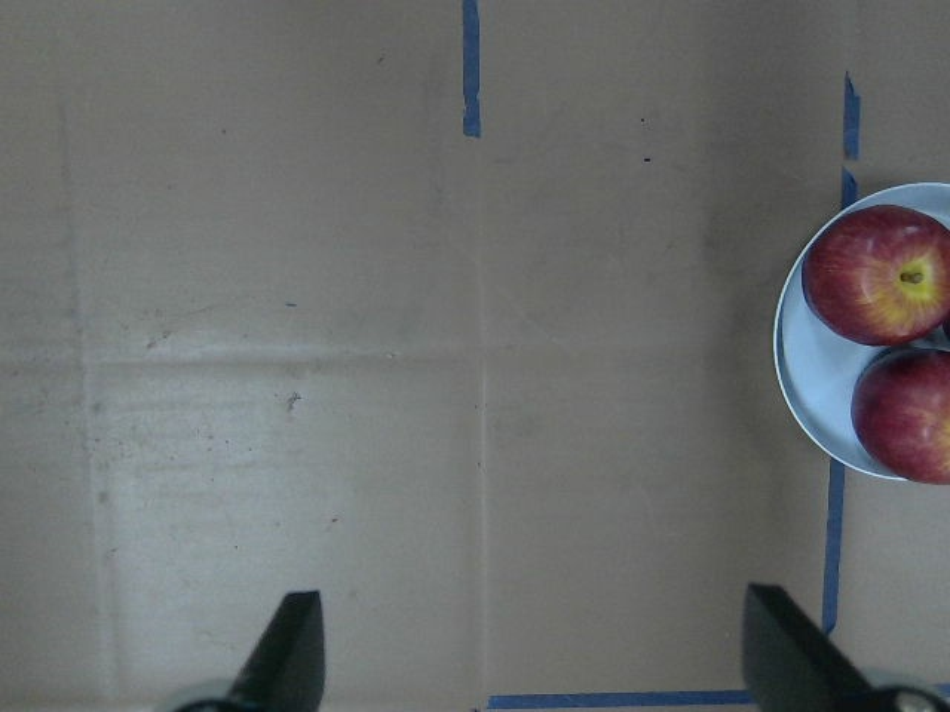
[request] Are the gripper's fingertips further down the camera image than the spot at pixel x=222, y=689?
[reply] No.
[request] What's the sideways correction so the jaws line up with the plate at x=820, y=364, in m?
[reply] 0.200 m right.
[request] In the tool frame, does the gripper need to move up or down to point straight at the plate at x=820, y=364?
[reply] Up.
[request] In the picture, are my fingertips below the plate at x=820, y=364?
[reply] Yes.
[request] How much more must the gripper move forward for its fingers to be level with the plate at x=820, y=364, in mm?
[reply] 277 mm.
